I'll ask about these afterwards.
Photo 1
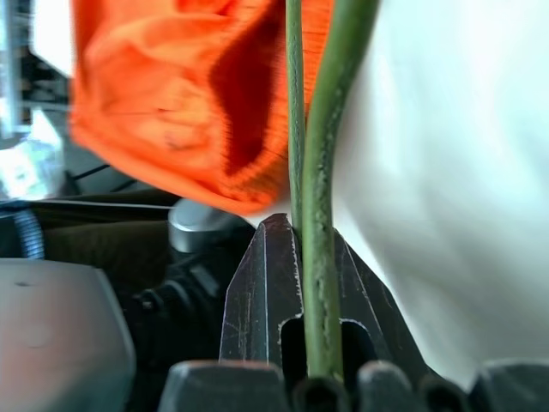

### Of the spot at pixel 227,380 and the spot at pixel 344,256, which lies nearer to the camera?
the spot at pixel 227,380

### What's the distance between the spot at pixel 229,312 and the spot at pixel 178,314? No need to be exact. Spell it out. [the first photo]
eleven inches

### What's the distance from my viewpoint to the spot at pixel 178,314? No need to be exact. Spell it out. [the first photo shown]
twelve inches

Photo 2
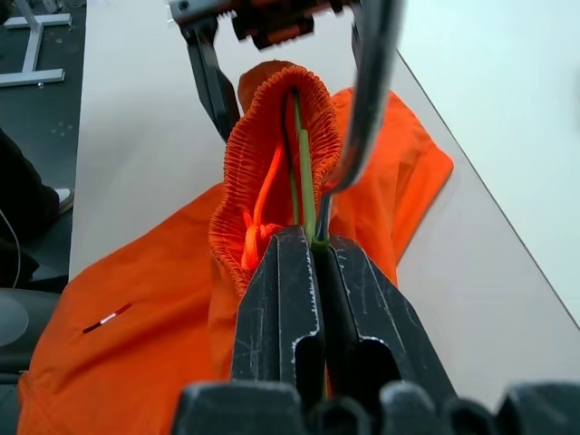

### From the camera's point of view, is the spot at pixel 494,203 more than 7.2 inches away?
yes

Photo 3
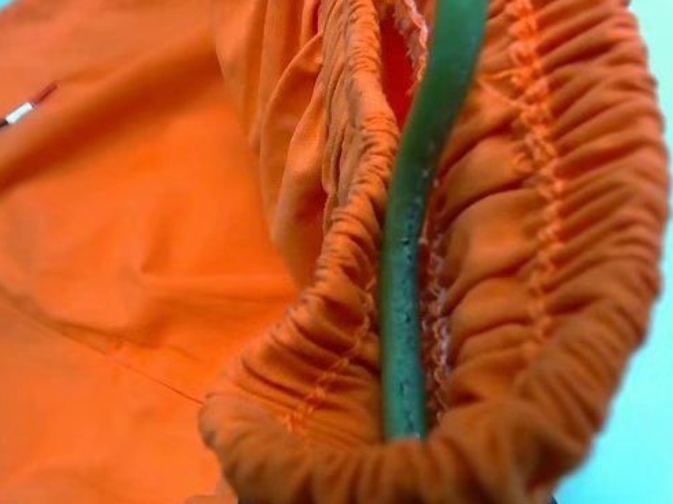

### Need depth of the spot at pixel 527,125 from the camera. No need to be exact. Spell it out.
three inches

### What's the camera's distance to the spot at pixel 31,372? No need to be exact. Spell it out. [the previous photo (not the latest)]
nine inches

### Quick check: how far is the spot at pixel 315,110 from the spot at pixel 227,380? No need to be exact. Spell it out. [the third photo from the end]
two inches

